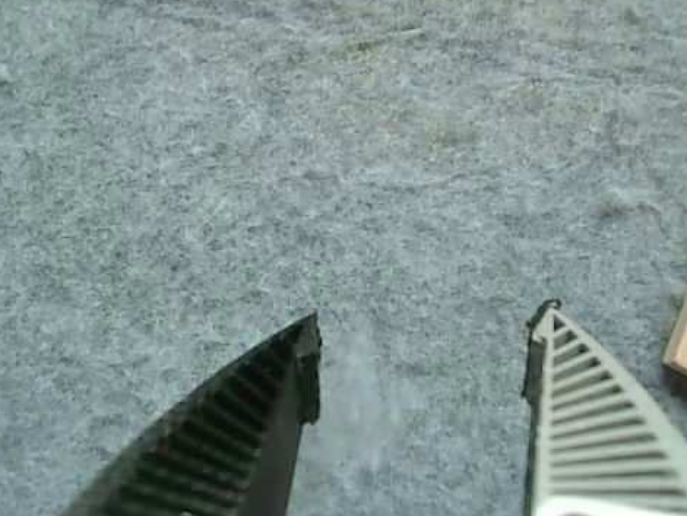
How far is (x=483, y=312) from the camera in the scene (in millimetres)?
173

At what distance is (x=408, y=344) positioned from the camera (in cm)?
17.4

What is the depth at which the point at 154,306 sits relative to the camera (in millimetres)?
183

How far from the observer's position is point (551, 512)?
0.078 metres

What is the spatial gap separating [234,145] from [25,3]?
0.085 metres

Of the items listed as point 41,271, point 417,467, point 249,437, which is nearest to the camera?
point 249,437

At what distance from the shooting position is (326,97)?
189 millimetres

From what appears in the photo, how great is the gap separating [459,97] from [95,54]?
11.0 cm

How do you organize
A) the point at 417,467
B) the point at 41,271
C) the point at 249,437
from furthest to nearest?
the point at 41,271 → the point at 417,467 → the point at 249,437

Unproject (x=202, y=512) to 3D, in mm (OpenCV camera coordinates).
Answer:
(-18, 33, 86)

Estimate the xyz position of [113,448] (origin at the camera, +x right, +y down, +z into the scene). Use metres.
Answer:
(-0.061, 0.050, 0.177)

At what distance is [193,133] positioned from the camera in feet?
0.629

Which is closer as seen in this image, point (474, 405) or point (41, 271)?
point (474, 405)

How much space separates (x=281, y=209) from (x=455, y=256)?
0.163 feet

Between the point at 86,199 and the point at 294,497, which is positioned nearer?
the point at 294,497

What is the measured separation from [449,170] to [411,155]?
0.037 feet

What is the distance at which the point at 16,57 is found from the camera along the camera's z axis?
0.203 meters

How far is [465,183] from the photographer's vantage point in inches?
7.09

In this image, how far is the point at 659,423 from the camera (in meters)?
0.094

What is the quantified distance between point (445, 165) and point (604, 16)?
0.207ft

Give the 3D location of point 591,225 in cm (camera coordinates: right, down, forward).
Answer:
(6.6, -0.9, 17.4)

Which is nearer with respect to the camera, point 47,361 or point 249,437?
point 249,437

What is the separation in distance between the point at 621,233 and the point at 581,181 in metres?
0.017
